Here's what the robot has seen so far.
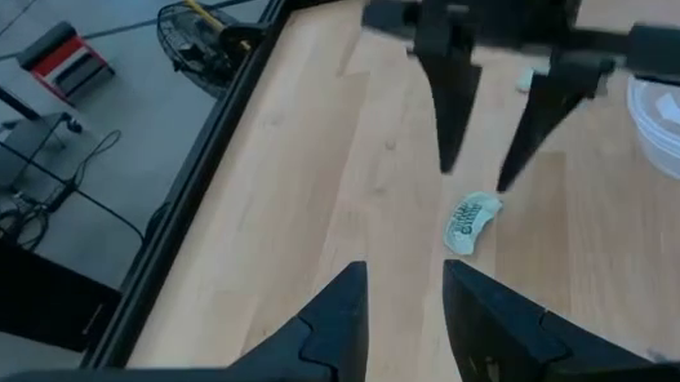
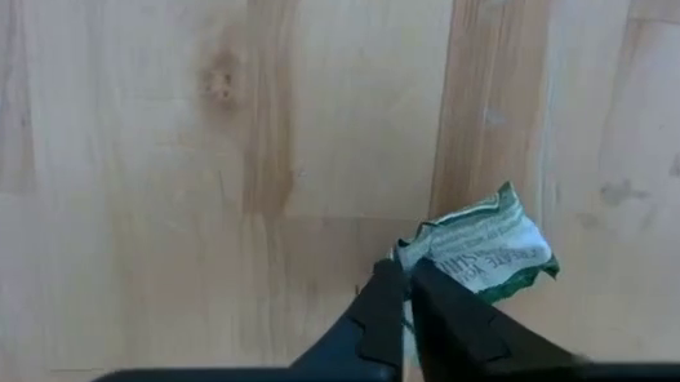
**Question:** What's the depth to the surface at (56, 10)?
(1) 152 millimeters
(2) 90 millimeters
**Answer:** (2)

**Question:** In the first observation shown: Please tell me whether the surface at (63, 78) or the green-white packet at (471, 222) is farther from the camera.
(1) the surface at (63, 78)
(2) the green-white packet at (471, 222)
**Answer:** (1)

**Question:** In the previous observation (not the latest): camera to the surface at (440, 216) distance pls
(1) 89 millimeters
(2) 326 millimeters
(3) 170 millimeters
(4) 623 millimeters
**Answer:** (2)

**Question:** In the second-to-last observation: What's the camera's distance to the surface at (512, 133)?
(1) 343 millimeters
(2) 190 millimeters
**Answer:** (1)

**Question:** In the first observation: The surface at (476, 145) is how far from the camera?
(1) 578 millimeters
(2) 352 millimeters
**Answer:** (2)

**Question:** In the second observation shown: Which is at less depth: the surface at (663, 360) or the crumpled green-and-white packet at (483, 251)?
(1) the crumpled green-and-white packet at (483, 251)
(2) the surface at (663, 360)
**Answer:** (1)

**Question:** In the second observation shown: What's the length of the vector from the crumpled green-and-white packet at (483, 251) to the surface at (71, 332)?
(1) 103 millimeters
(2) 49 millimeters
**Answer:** (1)

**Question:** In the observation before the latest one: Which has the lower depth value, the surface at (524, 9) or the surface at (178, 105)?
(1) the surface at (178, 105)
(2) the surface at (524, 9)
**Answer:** (2)

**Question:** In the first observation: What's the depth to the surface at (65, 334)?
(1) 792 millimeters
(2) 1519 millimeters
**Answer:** (2)

